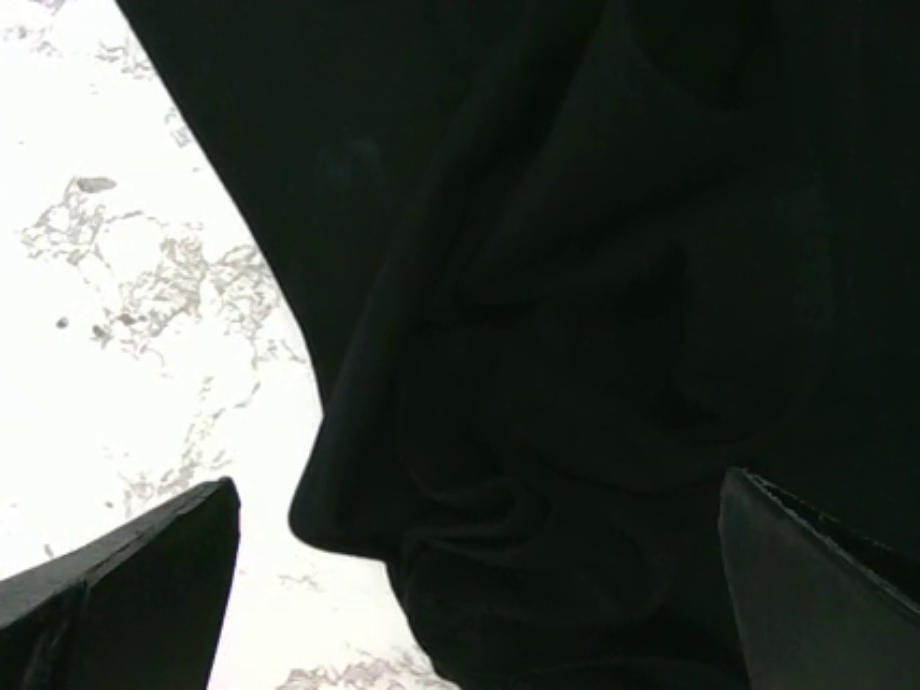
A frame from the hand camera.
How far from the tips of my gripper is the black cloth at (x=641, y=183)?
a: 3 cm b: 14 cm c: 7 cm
c
